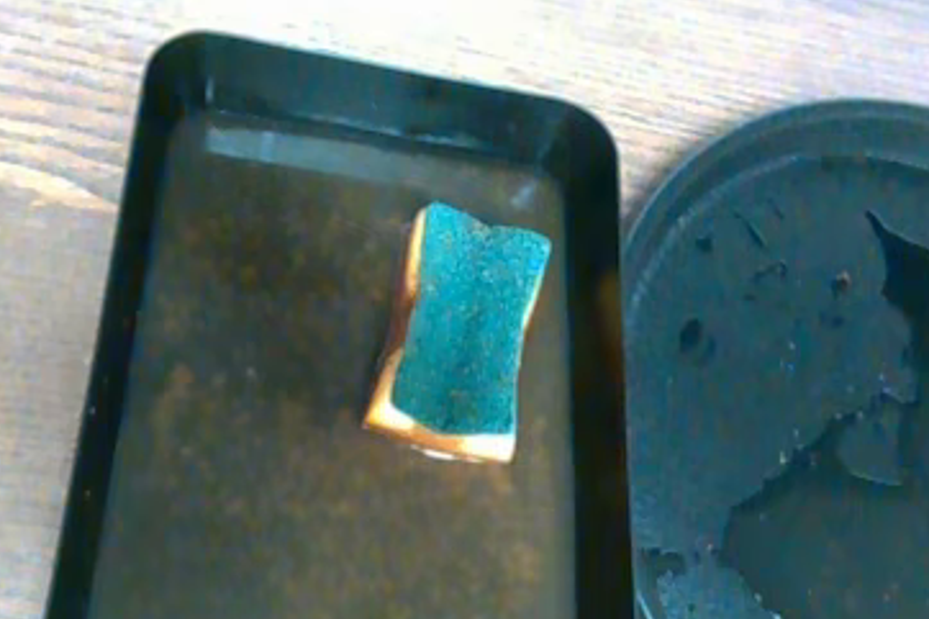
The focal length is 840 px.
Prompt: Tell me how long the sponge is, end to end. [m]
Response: around 0.092m

